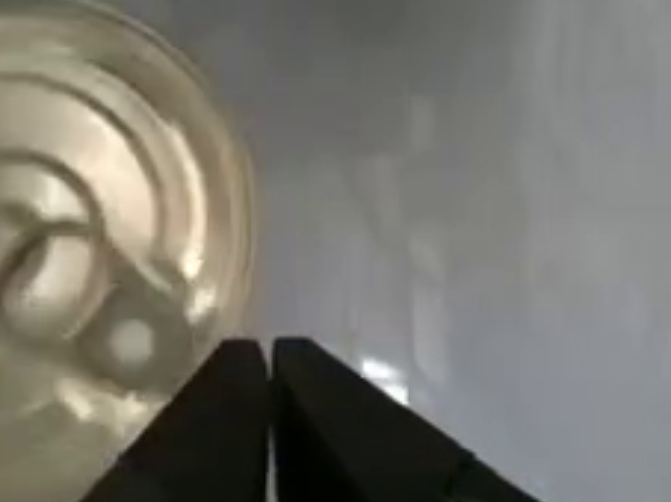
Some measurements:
Prompt: Please tell me the depth of pixel [276, 299] as seen from the camera.
Response: approximately 0.191 metres

Prompt: Which object, pixel [211, 435] or pixel [566, 51], has more distance to the camera?
Response: pixel [566, 51]

Prompt: Checking: how far is pixel [524, 202] from pixel [344, 72]?
Response: approximately 0.046 metres

Prompt: Distance, pixel [530, 101] to pixel [394, 270]?
Response: approximately 0.047 metres

Prompt: How far back from the lens is pixel [524, 202]?
Response: approximately 0.201 metres

Prompt: Find out if pixel [394, 270] is farther than 0.3 metres from the camera
Response: no

Prompt: How far is pixel [530, 101] from me, looking through this camera?
Response: approximately 0.207 metres

